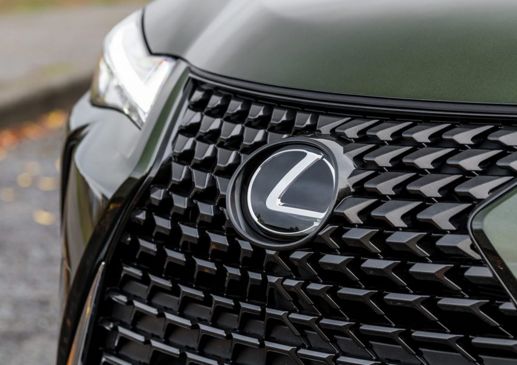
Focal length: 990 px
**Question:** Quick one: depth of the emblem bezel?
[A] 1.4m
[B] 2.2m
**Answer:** [A] 1.4m

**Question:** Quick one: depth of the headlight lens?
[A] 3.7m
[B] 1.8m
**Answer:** [B] 1.8m

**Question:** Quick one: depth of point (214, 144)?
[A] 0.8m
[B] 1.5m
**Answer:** [B] 1.5m

